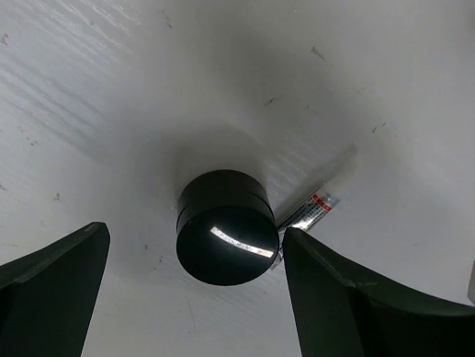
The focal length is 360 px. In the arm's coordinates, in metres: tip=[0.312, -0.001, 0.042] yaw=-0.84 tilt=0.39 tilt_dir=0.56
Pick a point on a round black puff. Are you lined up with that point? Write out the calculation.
Round black puff: pixel (226, 230)
Going straight down, the gripper lands at: (192, 232)
Gap right in the image ≈ 0.014 m
Gap up in the image ≈ 0.001 m
Image right, in the arm's axes = (cos(yaw), sin(yaw)) = (cos(-0.84), sin(-0.84)) = (0.667, -0.745)
Image up, in the arm's axes = (-sin(yaw), cos(yaw)) = (0.745, 0.667)
Move = gap right · image right + gap up · image up = 0.014 · (0.667, -0.745) + 0.001 · (0.745, 0.667) = (0.010, -0.010) m
Target = tip + move = (0.312, -0.001) + (0.010, -0.010) = (0.322, -0.011) m
Length of the move = √(0.010² + (-0.010)²) = 0.014 m
Lined up (within 0.02 m)? 0.014 < 0.02, so yes
